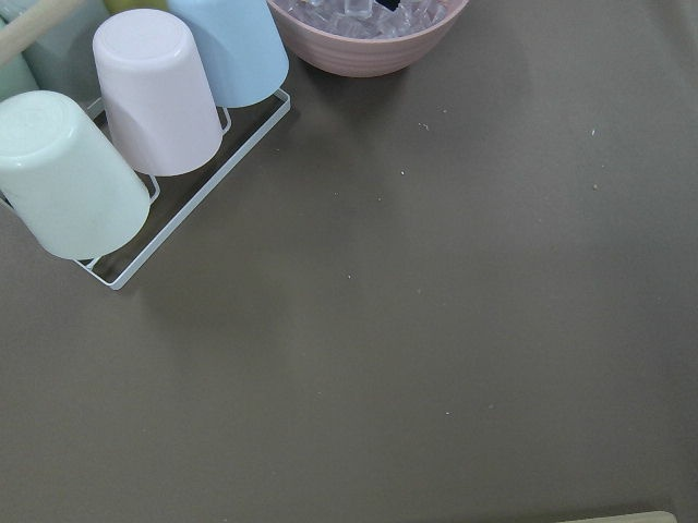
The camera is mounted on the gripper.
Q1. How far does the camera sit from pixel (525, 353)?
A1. 0.416 meters

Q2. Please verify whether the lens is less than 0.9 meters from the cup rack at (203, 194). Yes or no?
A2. yes

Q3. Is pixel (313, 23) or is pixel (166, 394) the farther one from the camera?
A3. pixel (313, 23)

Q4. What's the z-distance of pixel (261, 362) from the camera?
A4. 0.397 meters

